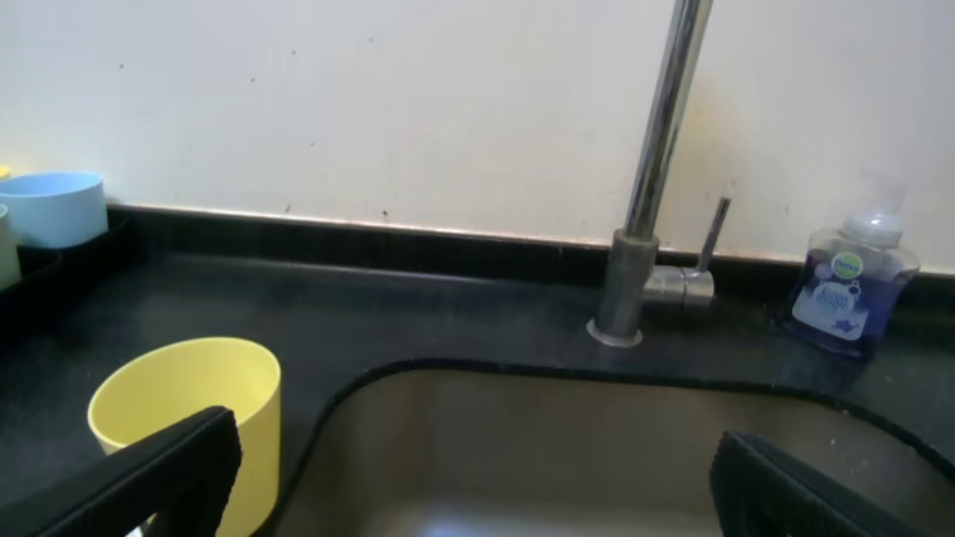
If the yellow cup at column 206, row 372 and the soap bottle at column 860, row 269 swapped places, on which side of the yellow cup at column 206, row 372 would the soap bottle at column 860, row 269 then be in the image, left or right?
left
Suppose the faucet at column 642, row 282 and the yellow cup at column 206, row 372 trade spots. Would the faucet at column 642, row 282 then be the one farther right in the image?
no
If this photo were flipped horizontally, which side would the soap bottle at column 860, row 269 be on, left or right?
left
